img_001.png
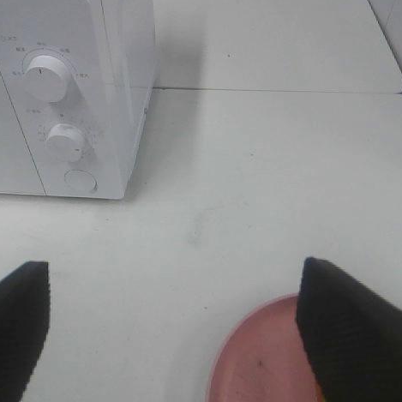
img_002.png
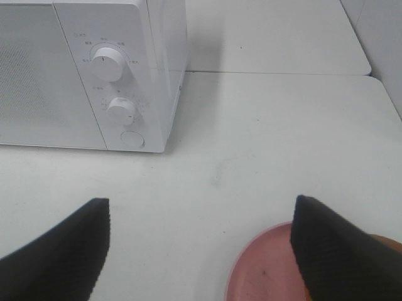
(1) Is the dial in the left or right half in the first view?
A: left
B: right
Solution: A: left
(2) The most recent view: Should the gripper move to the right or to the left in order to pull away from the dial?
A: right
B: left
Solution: A: right
